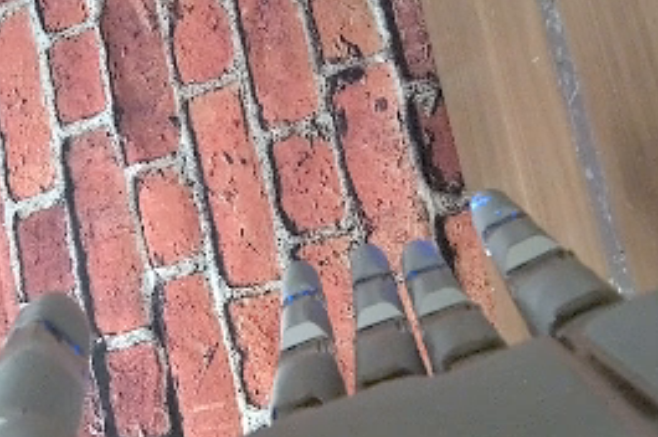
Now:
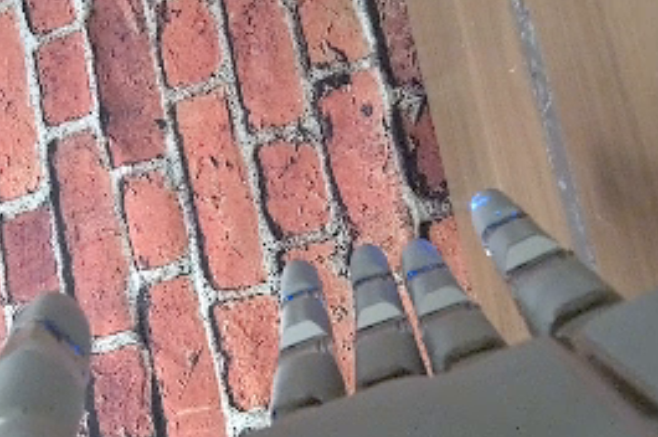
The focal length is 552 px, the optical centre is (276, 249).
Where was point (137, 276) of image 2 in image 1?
[152, 274]
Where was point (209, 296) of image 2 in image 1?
[224, 293]
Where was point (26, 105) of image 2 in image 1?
[40, 104]
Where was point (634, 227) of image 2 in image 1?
out of view
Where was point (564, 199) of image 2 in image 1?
[591, 188]
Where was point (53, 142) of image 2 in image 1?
[67, 140]
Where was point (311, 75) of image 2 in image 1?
[324, 70]
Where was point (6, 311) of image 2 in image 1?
[19, 309]
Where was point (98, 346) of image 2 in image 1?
[113, 344]
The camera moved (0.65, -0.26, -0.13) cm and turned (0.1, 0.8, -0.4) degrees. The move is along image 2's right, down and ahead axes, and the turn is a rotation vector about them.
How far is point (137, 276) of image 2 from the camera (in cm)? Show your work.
Same point in image 1: (152, 274)
Lens distortion: small
Without the rotation = (152, 274) rotated by (-0.1, -0.8, 0.4) degrees = (144, 274)
Shift in x = 144 - 137 = 7 px, too small to triangulate
Estimated depth ≈ 53.3 cm
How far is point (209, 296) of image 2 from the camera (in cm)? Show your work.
Same point in image 1: (224, 293)
Lens distortion: small
Without the rotation = (224, 293) rotated by (-0.1, -0.8, 0.4) degrees = (216, 294)
Shift in x = 216 - 209 = 7 px, too small to triangulate
Estimated depth ≈ 51.9 cm
